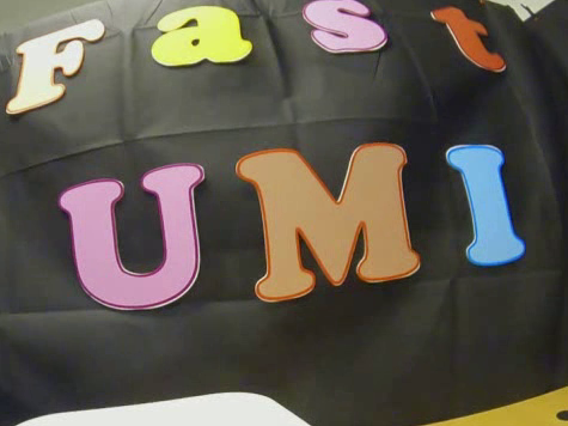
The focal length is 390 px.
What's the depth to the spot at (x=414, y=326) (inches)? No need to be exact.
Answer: Somewhere near 26in.
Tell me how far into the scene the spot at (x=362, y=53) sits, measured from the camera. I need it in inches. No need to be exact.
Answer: Close to 30in.
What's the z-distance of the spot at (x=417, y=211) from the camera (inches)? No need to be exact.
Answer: I'd estimate 28in.
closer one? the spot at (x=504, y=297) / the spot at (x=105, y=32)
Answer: The spot at (x=504, y=297) sits closer.
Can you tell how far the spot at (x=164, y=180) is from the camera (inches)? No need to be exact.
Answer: Close to 26in.
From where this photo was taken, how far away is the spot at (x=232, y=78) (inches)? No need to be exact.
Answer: 29in.
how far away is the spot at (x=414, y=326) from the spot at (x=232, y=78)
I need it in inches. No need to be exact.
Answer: Around 26in, point to point.
